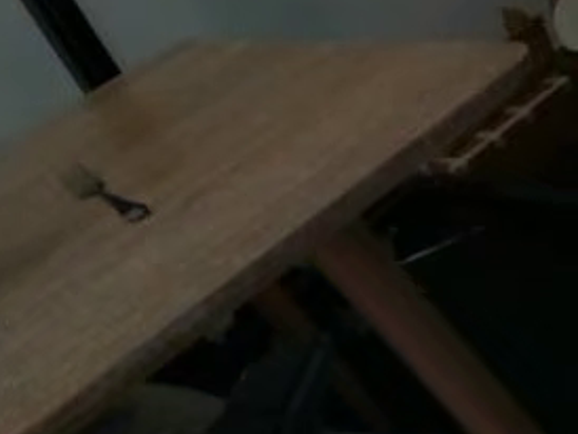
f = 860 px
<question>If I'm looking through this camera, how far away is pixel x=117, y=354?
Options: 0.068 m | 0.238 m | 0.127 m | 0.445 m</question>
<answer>0.445 m</answer>
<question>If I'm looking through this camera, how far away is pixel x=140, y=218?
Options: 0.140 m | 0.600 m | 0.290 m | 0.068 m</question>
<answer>0.600 m</answer>
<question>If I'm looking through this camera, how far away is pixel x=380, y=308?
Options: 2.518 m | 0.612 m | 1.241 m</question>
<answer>0.612 m</answer>
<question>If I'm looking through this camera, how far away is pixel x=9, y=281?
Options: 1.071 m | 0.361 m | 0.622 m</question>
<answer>0.622 m</answer>
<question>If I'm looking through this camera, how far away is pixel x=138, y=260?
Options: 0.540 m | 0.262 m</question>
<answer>0.540 m</answer>
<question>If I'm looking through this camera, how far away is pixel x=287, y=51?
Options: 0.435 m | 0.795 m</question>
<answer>0.795 m</answer>
